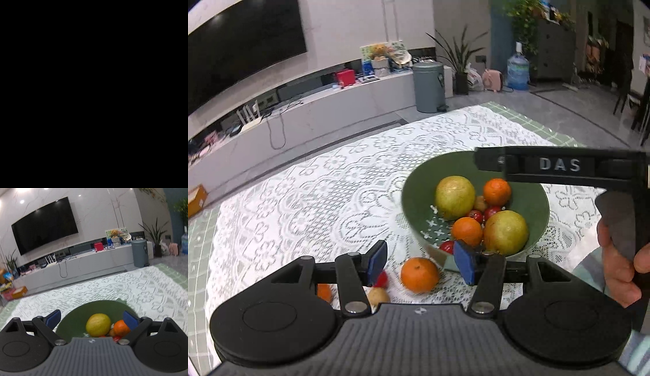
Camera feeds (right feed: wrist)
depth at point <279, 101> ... 145.2 cm
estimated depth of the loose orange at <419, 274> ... 24.5 cm
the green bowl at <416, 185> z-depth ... 31.6 cm
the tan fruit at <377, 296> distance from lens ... 23.8 cm
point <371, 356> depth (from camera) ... 4.1 cm
